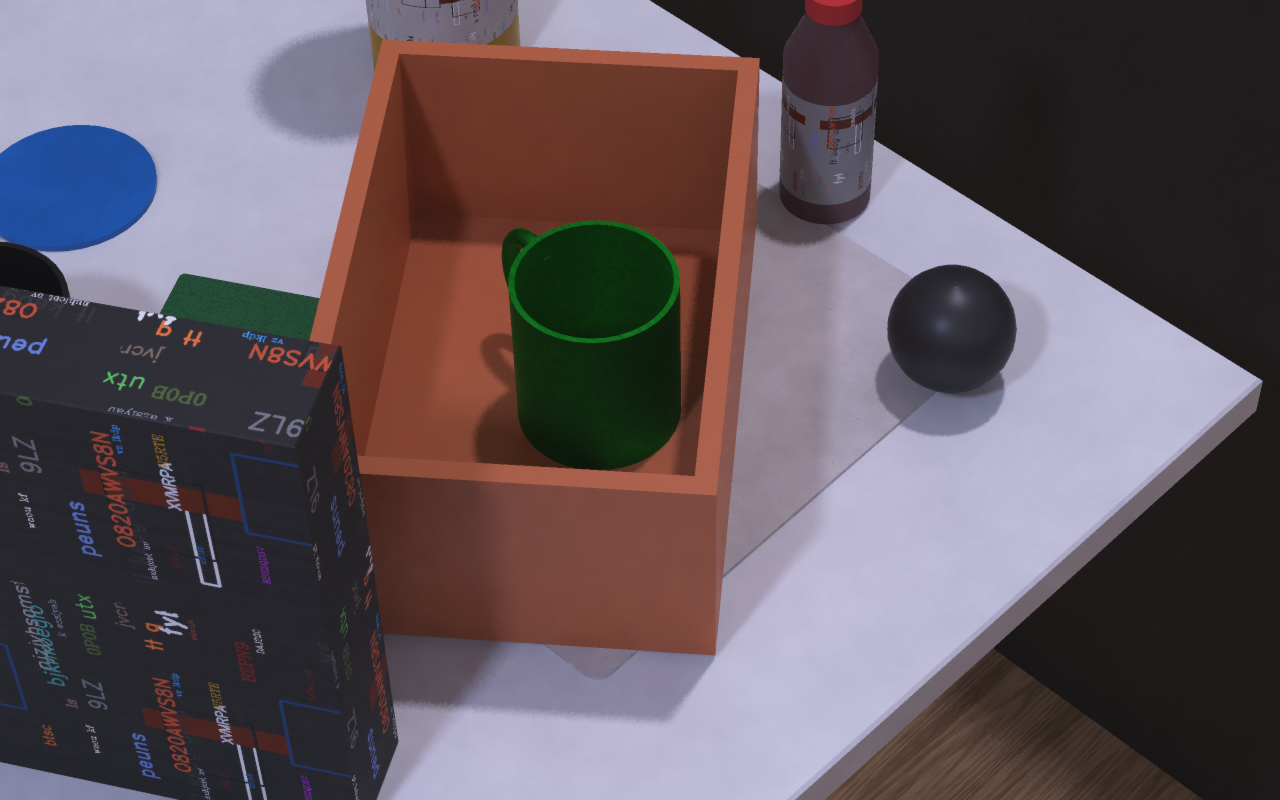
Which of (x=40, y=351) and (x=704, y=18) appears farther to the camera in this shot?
(x=704, y=18)

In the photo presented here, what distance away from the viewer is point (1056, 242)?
6.333 feet

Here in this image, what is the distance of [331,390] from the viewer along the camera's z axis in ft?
3.527

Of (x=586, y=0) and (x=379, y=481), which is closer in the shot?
(x=379, y=481)

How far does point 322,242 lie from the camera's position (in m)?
1.507

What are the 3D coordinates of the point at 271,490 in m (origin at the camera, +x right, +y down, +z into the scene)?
(-0.145, 0.036, 1.066)

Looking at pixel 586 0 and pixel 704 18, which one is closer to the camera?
pixel 586 0

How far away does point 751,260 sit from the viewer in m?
1.469

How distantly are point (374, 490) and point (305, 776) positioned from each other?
0.436ft

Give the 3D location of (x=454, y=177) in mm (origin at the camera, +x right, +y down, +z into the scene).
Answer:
(-102, -122, 1490)

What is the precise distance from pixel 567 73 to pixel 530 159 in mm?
67

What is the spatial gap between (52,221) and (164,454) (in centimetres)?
48.8

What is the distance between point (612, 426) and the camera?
1.361 meters

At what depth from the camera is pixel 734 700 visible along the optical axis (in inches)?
50.93

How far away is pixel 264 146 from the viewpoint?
156.1 centimetres

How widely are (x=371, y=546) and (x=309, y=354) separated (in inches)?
8.47

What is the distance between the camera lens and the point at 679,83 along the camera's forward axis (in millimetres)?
1424
